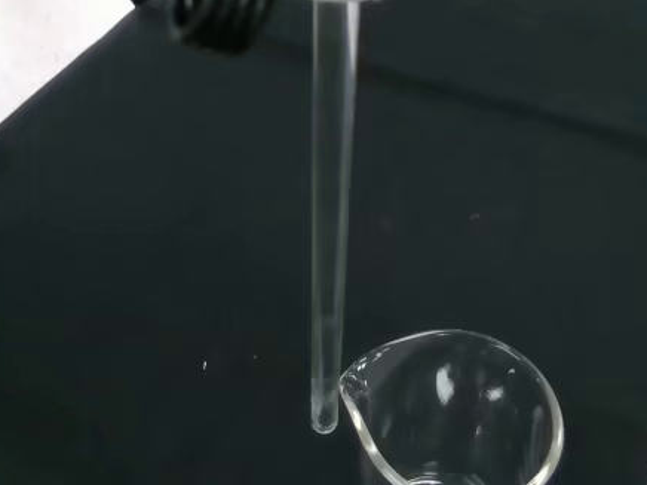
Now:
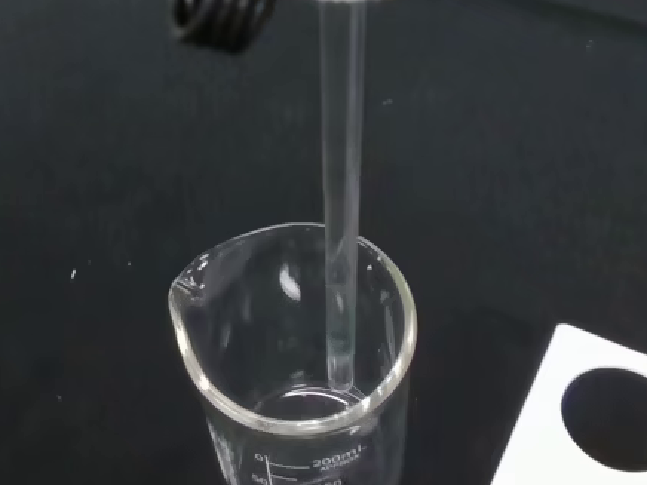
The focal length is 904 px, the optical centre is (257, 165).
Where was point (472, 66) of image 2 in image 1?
[549, 187]
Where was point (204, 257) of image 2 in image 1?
[364, 358]
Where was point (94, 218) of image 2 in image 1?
[217, 315]
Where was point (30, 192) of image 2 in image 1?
[157, 289]
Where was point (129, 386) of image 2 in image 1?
[264, 471]
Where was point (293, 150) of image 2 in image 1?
[392, 258]
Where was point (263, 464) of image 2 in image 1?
out of view
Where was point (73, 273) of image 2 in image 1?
[203, 365]
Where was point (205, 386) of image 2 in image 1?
[386, 471]
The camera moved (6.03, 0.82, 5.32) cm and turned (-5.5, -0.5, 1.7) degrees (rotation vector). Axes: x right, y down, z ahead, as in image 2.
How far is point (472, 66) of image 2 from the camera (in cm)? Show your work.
In image 1: (549, 187)
Lens distortion: small
Without the rotation = (549, 187) rotated by (5.5, 0.5, -1.7) degrees = (558, 91)
Shift in x = 558 - 472 = 86 px
Pixels from centre = 558 - 257 = 301 px
Depth = (focal length * move right - pixels from centre * move ahead) / shift = (904 * 6.03 - 301 * 5.32) / 86 = (5451.12 - 1601.32) / 86 = 3849.8 / 86 = 44.8 cm
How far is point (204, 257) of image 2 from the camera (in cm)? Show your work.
In image 1: (364, 358)
Lens distortion: small
Without the rotation = (364, 358) rotated by (5.5, 0.5, -1.7) degrees = (375, 266)
Shift in x = 375 - 204 = 171 px
Pixels from centre = 375 - 257 = 118 px
Depth = (focal length * move right - pixels from centre * move ahead) / shift = (904 * 6.03 - 118 * 5.32) / 171 = (5451.12 - 627.76) / 171 = 4823.36 / 171 = 28.2 cm
